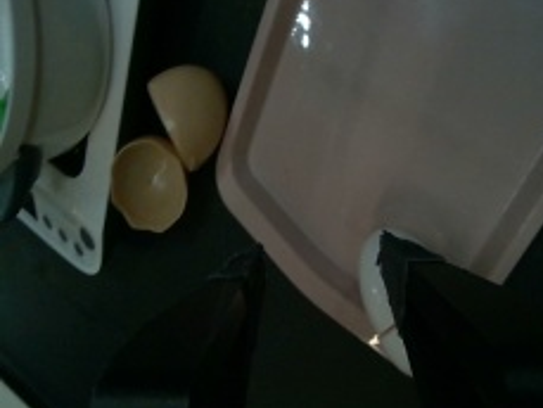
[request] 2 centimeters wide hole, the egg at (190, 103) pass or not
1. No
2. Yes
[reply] 1.
